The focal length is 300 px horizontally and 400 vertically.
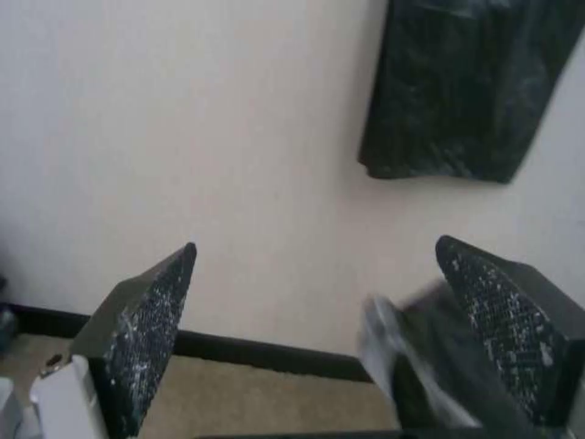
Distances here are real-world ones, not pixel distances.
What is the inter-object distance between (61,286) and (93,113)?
0.321m

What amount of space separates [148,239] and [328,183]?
354 mm

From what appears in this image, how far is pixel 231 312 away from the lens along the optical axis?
0.645 metres

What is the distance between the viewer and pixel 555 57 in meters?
0.418

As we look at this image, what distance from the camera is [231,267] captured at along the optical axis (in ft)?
1.967

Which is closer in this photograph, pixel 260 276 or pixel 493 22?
pixel 493 22

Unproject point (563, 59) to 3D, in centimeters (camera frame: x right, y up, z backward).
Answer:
(38.2, 16.9, -42.0)

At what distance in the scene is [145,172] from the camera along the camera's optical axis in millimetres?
520

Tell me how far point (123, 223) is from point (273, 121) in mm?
325

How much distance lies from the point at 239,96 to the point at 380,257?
0.350 meters

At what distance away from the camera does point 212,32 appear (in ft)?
1.419

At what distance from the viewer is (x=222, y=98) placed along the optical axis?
470mm

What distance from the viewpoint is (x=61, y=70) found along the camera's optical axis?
1.491 feet

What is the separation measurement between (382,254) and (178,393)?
0.465m

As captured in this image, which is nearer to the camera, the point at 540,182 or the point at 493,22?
the point at 493,22

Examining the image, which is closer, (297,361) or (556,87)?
(556,87)

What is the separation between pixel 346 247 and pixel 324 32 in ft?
0.960

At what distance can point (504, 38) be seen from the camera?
39.9 centimetres

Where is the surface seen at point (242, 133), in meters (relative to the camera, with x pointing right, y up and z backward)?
(-0.083, 0.106, -0.492)

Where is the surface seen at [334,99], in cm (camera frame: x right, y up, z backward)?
(6.6, 14.2, -47.0)

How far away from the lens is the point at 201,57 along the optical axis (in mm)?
445
